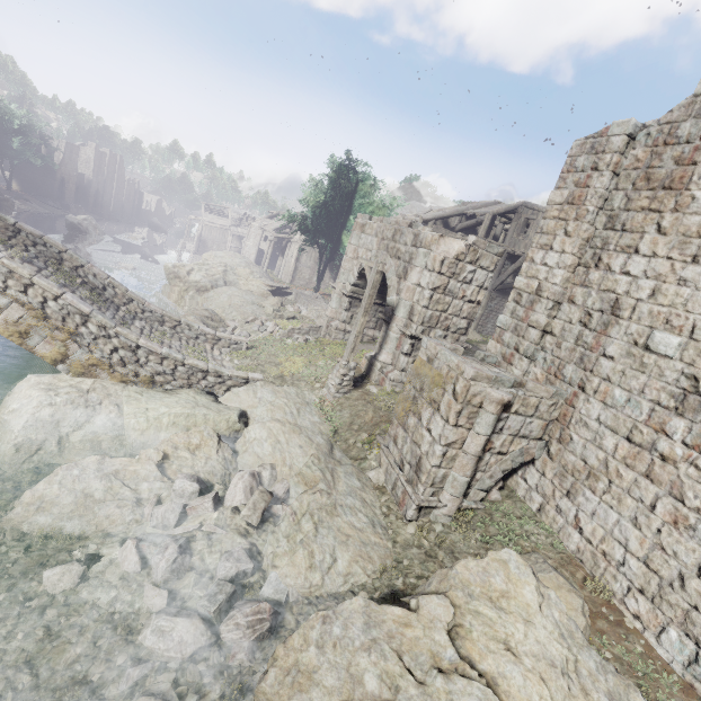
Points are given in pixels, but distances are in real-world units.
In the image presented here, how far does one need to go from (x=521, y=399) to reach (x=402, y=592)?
4377 mm

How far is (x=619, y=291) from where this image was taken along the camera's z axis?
7354mm

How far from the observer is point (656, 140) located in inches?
282

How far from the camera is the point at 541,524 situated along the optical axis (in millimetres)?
7835

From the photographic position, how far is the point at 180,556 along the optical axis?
648 cm

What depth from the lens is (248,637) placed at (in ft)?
18.0

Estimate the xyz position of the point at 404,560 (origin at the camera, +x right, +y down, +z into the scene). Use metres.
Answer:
(1.05, 4.12, 7.14)

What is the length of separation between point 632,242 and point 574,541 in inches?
241

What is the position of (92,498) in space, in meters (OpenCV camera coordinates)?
(-5.28, 3.03, 7.40)

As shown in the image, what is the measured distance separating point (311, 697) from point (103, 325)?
10.2m

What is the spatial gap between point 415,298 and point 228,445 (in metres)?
7.88

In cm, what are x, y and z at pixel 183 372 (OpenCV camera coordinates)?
(-544, 71, 1169)

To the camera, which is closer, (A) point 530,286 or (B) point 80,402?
(A) point 530,286

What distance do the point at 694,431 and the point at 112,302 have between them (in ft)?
53.9

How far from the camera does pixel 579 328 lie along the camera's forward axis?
7971 millimetres

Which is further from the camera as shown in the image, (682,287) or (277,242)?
(277,242)

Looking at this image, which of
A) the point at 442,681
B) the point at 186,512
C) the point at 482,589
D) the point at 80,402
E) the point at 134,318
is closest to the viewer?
the point at 442,681

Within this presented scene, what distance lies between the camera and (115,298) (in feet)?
44.0

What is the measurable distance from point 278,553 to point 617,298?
330 inches

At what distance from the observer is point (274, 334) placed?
18.8m

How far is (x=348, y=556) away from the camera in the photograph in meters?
6.93

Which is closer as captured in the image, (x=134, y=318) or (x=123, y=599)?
(x=123, y=599)

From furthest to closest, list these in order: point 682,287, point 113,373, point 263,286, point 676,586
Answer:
point 263,286
point 113,373
point 682,287
point 676,586
